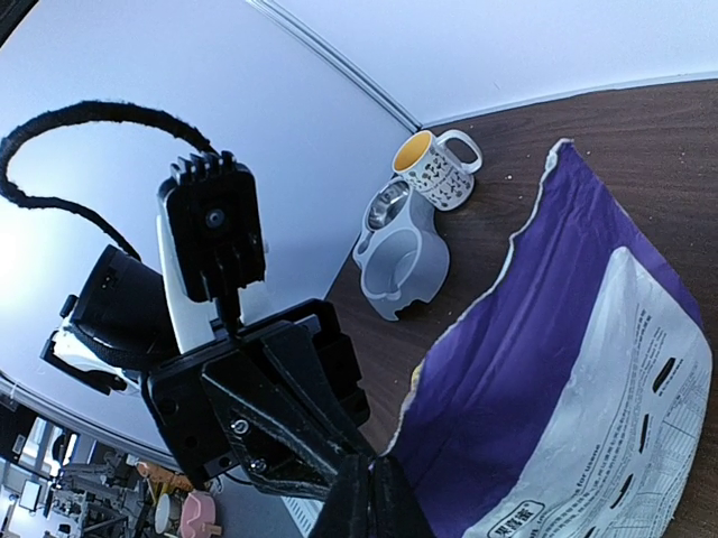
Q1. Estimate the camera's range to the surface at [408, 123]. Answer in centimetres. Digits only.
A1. 93.5

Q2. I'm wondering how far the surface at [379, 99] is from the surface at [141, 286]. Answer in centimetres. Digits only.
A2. 83.3

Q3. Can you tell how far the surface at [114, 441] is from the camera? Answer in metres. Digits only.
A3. 0.659

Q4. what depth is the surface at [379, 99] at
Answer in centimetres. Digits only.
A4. 88.9

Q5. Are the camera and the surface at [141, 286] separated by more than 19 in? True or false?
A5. false

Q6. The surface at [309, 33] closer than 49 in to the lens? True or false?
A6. true

